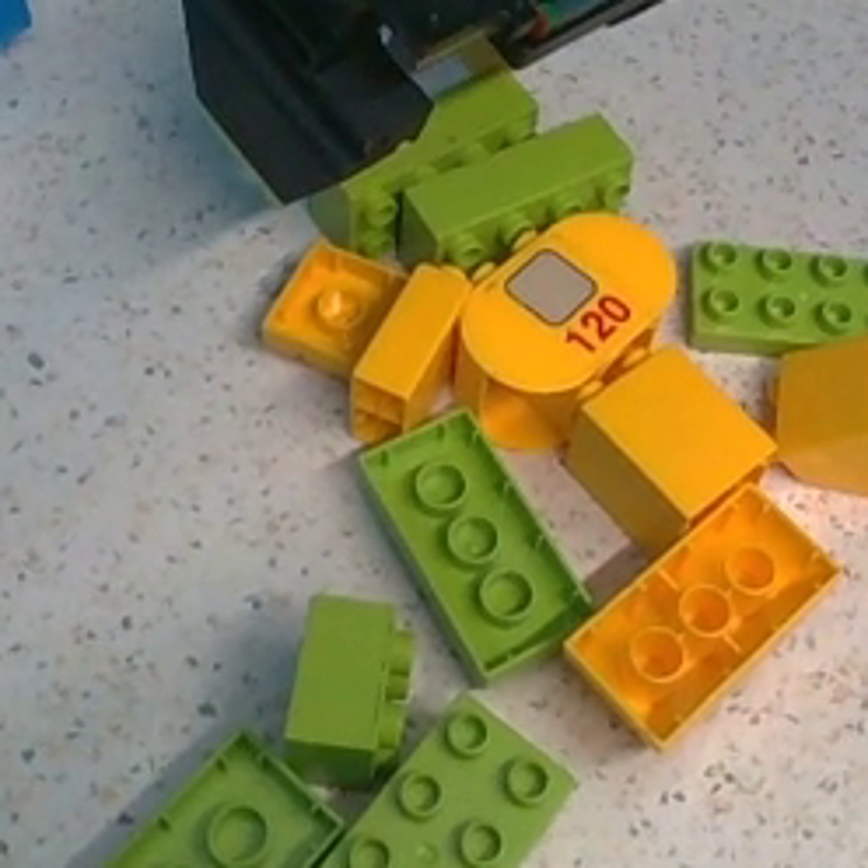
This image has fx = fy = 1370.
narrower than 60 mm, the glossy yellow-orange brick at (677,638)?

yep

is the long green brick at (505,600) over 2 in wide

nope

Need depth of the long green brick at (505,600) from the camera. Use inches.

12.8 in

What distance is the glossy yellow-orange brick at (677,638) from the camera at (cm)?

30.8 cm

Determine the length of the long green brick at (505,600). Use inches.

2.5 in

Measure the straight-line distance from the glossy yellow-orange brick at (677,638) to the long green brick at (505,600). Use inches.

1.7 in

